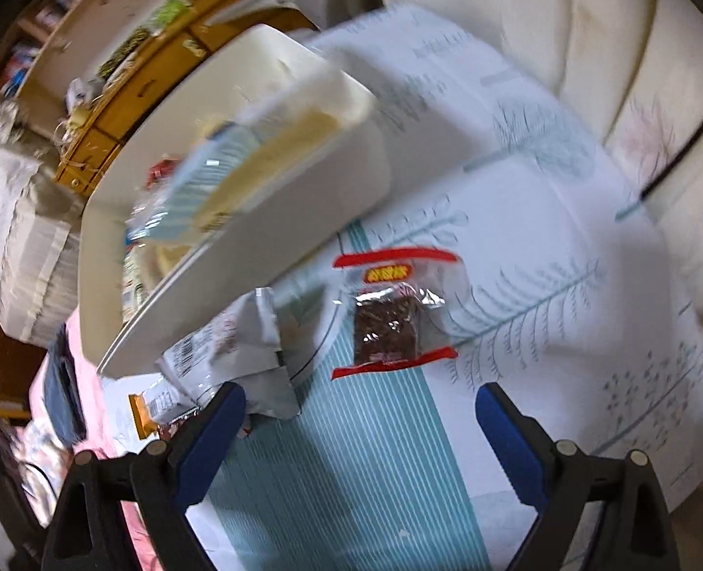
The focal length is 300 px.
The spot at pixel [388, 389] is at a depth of 19 centimetres.
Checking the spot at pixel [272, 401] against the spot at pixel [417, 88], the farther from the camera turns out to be the spot at pixel [417, 88].
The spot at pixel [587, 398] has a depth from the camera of 14 centimetres.
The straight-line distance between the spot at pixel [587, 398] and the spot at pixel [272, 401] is 21 centimetres.
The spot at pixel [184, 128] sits 27 centimetres from the camera.
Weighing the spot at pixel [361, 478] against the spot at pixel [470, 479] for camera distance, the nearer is the spot at pixel [470, 479].
